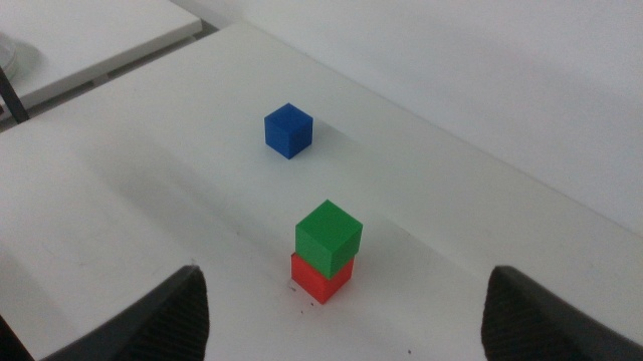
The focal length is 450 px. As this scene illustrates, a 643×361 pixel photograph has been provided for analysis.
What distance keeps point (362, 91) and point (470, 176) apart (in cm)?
23.7

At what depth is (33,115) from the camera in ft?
2.42

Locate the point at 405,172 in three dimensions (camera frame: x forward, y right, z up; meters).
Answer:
(0.662, 0.122, 0.010)

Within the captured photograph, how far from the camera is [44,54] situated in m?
0.79

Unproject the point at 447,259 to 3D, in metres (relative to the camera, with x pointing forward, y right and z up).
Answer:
(0.572, 0.158, -0.100)

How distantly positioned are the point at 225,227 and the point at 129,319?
0.50m

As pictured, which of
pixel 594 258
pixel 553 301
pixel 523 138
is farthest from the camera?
pixel 523 138

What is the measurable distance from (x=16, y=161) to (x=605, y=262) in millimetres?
804

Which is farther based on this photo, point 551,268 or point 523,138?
point 523,138

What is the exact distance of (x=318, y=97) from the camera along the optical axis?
2.491 feet

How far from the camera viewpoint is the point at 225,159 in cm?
65.3

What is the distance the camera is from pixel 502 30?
1.893 feet

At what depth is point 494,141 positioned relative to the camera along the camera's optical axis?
675 mm

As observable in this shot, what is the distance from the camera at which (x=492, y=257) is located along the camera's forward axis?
58.1cm

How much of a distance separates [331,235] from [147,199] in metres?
0.28

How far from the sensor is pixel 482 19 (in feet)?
1.93

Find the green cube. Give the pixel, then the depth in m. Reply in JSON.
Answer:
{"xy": [329, 238], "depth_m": 0.456}
